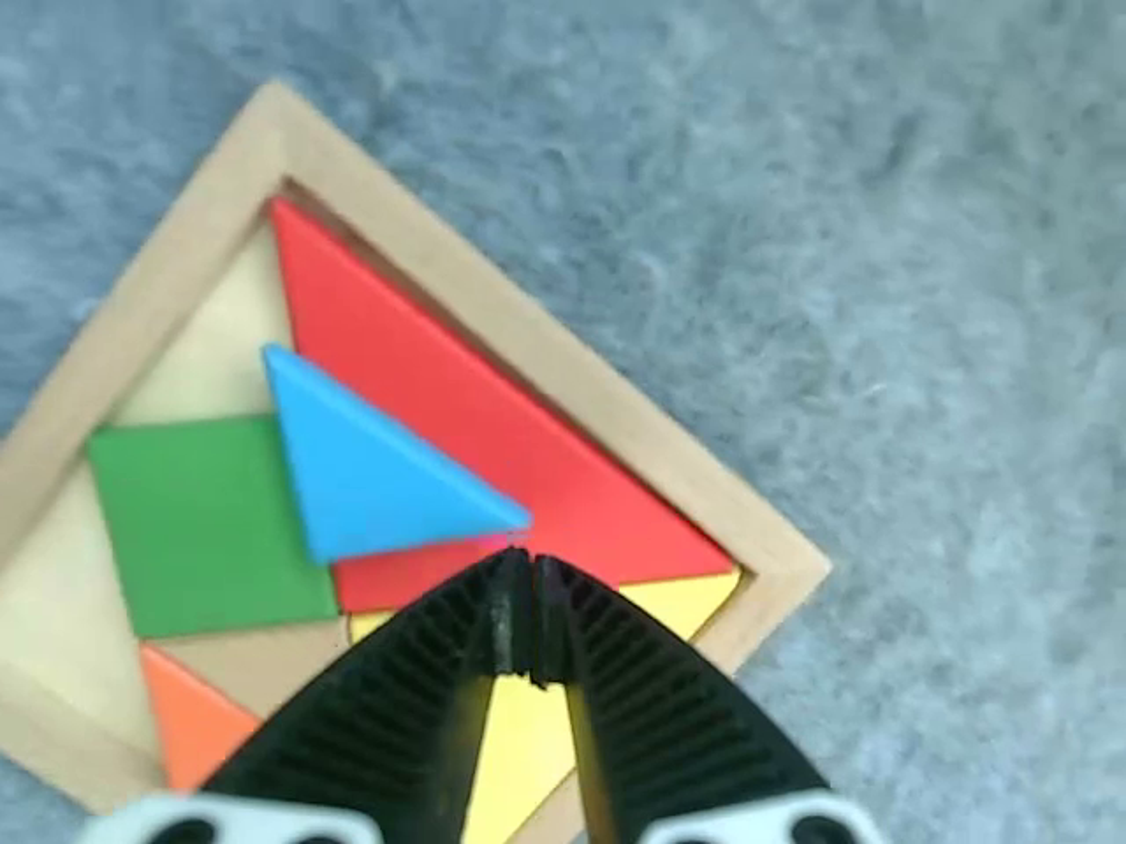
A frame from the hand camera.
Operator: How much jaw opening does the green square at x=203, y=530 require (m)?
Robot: 0.030 m
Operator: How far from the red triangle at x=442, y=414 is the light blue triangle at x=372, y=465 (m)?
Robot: 0.014 m
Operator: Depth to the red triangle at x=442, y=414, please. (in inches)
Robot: 5.1 in
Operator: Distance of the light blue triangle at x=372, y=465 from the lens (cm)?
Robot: 12.5 cm
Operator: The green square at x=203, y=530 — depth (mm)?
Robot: 130 mm
